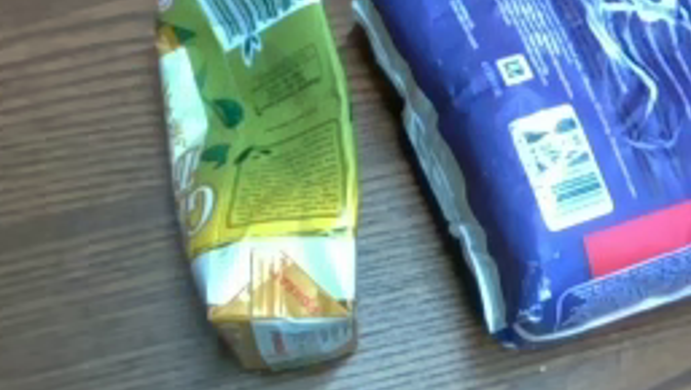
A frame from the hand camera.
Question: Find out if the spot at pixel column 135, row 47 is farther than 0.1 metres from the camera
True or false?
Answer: true

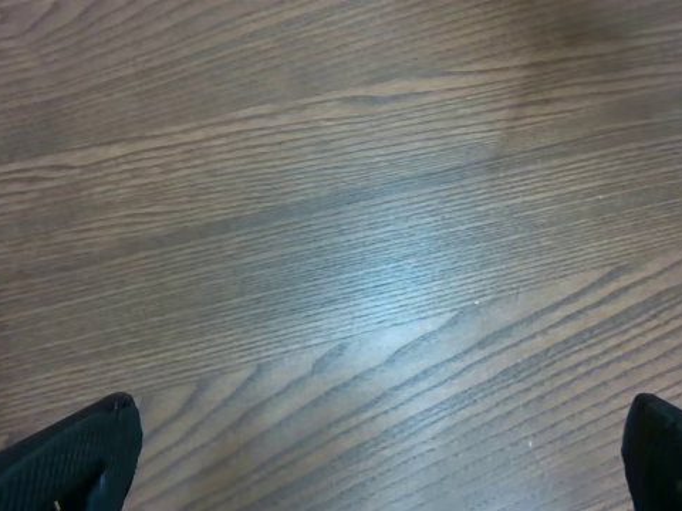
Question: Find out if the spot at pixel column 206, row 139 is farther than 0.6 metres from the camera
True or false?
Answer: false

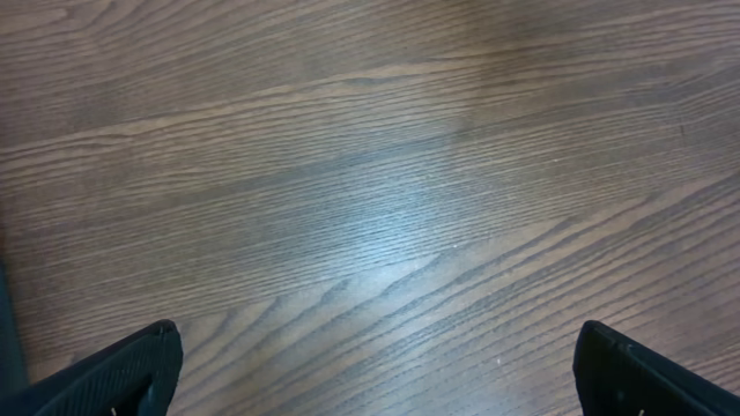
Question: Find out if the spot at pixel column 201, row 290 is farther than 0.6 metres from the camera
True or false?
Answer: false

